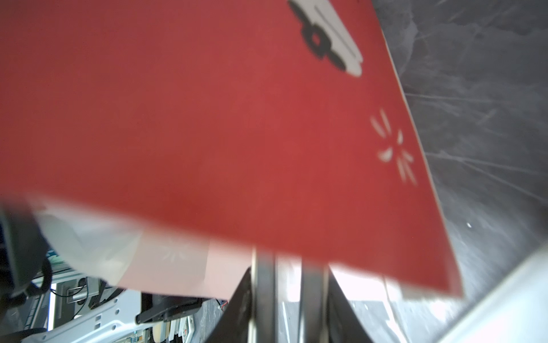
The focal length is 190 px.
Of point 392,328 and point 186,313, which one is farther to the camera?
point 186,313

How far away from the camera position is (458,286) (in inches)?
5.11

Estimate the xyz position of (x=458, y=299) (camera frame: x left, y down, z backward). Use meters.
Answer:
(-0.115, 0.085, -0.130)

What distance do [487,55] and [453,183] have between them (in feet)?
0.264

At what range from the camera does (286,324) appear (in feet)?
0.901

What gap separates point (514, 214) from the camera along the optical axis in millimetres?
112

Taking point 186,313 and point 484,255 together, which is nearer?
point 484,255

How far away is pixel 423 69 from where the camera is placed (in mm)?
150

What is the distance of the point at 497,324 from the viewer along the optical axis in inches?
4.45

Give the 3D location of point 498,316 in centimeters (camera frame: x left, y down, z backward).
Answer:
(-12.4, 8.4, -11.3)

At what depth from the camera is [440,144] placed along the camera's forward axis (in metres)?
0.141

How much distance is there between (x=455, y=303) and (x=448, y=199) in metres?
0.066

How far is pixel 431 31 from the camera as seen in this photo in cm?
14.6

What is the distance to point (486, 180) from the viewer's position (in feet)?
0.399

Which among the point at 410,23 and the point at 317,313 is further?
the point at 410,23

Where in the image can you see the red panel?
[207,119]

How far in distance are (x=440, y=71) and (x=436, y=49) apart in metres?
0.016
